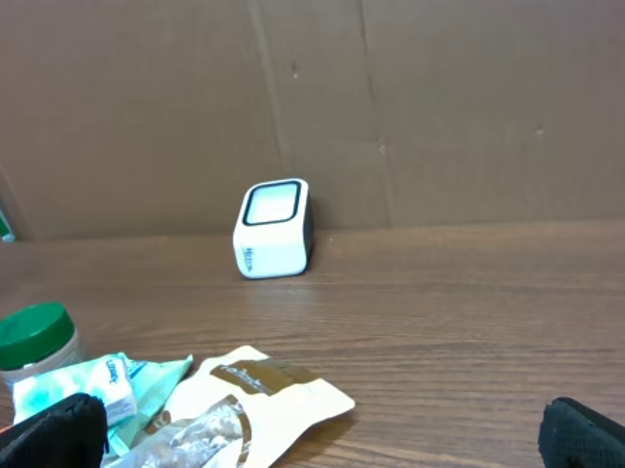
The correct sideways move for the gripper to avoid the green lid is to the right.
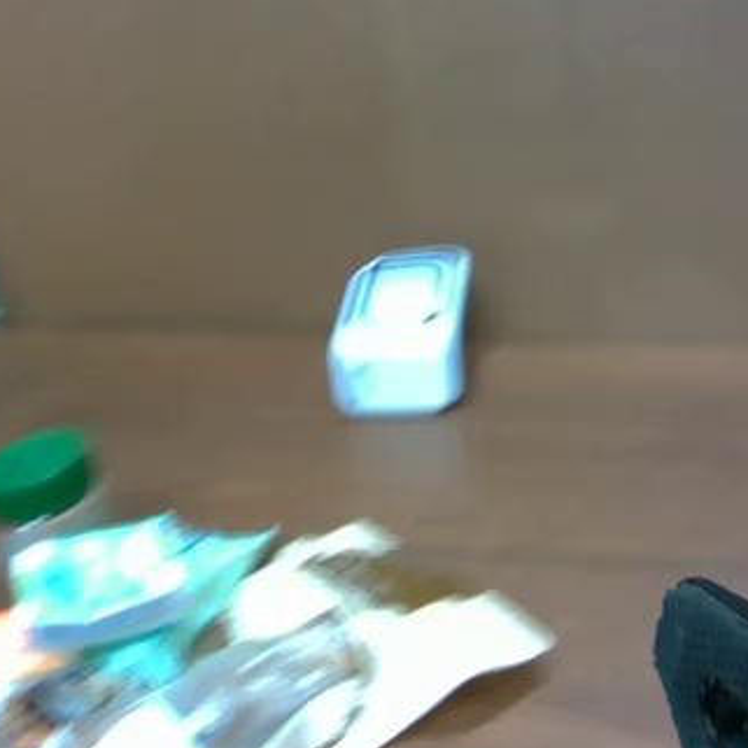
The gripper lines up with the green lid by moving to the left.
